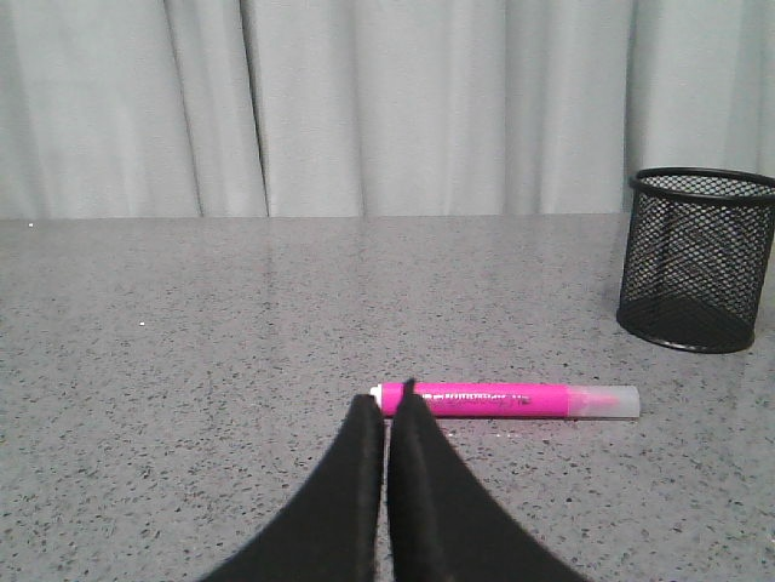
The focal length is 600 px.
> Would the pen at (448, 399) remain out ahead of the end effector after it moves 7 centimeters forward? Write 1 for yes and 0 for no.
1
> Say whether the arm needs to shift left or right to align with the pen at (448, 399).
right
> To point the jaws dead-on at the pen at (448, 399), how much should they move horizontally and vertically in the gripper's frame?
right: 3.2 centimeters; down: 9.3 centimeters
